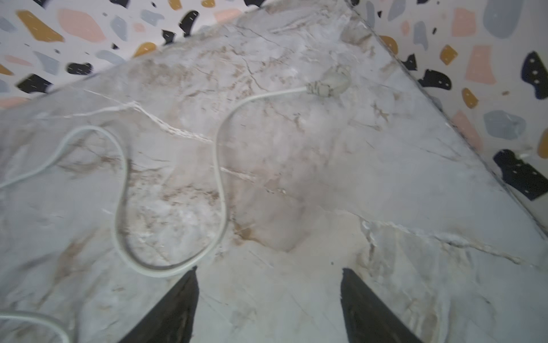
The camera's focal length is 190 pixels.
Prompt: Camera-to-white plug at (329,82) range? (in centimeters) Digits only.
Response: 25.0

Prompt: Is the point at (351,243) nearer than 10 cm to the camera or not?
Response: Nope

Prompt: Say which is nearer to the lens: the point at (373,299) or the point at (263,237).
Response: point at (373,299)

